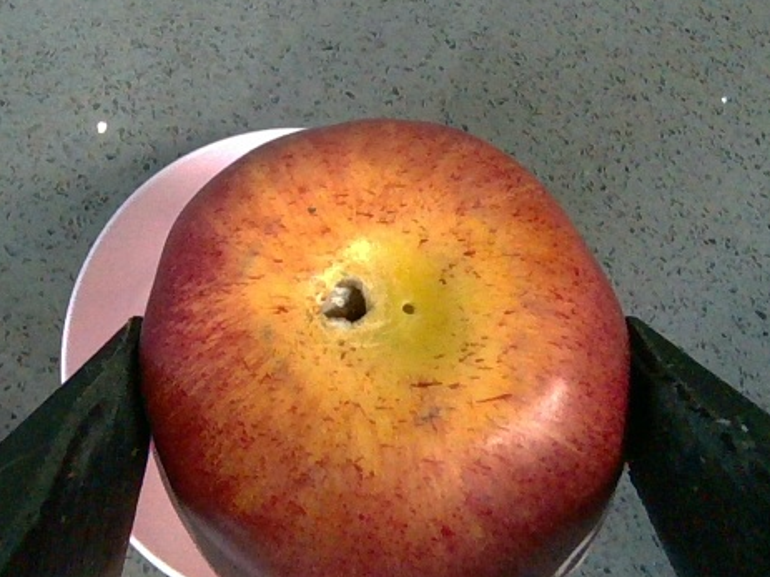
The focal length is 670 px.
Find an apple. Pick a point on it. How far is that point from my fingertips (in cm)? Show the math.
Where the fingertips would meet: at (372, 344), depth ≈ 10.2 cm
Apple: at (385, 348), depth ≈ 7.8 cm
Forward = object depth - fingertip depth = 7.8 - 10.2 = -2.4 cm
Right of the fingertips ≈ -0.1 cm
Down from the fingertips ≈ -0.4 cm
Straight-line distance = sqrt(forward^2 + right^2 + down^2) = sqrt((-2.4)^2 + (-0.1)^2 + (-0.4)^2) = 2.4 cm
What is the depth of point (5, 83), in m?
0.24
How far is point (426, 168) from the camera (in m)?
0.09
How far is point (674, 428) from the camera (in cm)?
8.3
